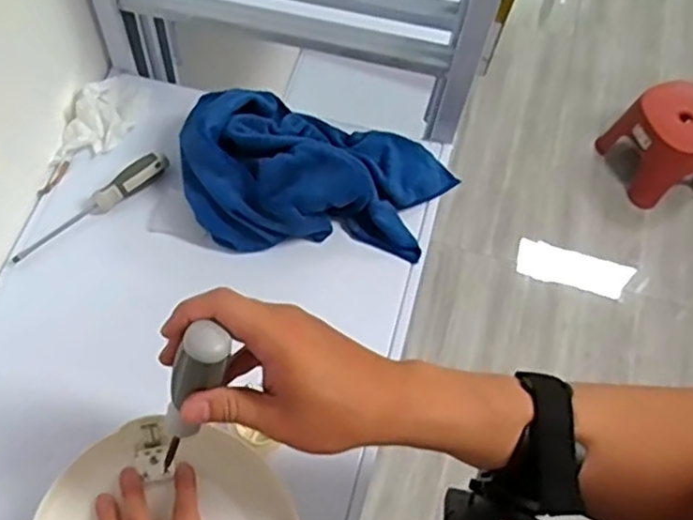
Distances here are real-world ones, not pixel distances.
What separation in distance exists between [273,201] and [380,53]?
0.191 meters

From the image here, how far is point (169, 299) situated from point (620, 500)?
45.1cm

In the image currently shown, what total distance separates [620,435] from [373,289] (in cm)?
34.1

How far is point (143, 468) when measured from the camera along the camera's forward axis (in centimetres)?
53.5

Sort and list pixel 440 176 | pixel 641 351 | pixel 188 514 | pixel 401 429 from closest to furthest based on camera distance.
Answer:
1. pixel 401 429
2. pixel 188 514
3. pixel 440 176
4. pixel 641 351

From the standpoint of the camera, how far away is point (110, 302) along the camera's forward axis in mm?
673

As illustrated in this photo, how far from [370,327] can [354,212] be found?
12.3 cm

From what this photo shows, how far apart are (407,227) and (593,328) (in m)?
1.256

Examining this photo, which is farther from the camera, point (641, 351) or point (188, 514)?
point (641, 351)

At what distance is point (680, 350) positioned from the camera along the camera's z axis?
182.0 cm

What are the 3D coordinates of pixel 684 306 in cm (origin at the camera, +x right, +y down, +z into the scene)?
(86.1, 12.3, 189.6)

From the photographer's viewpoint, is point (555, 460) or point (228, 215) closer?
point (555, 460)

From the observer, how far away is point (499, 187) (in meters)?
2.161

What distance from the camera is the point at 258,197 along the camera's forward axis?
65.5 centimetres

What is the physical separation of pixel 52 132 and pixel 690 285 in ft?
5.675

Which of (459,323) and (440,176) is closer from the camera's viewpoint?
(440,176)

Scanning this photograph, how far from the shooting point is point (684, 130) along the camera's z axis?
1.881 m

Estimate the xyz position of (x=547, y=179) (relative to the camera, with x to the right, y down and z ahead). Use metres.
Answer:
(0.572, -0.230, 2.087)

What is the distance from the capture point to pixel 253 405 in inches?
15.22

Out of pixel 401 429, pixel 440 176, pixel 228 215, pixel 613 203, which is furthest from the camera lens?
pixel 613 203

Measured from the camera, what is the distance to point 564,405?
0.413 metres

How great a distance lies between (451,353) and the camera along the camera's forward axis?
1793mm

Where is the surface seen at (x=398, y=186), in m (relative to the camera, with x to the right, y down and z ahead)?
(0.050, -0.074, 0.703)
